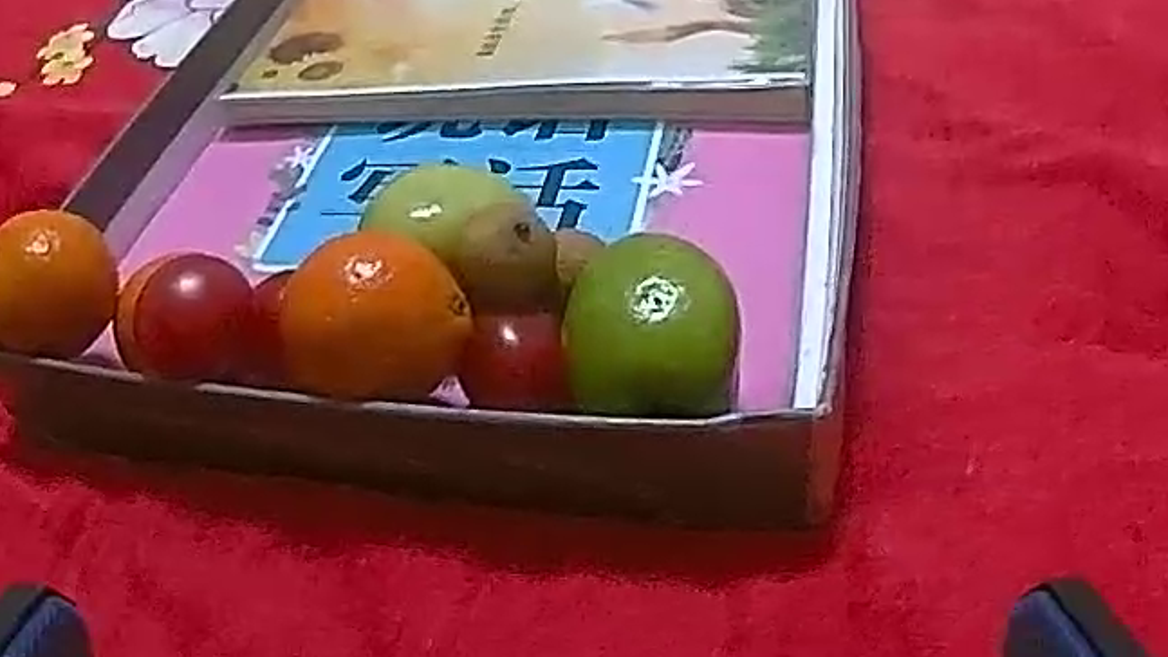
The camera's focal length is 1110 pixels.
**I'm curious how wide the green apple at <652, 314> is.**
3.8 centimetres.

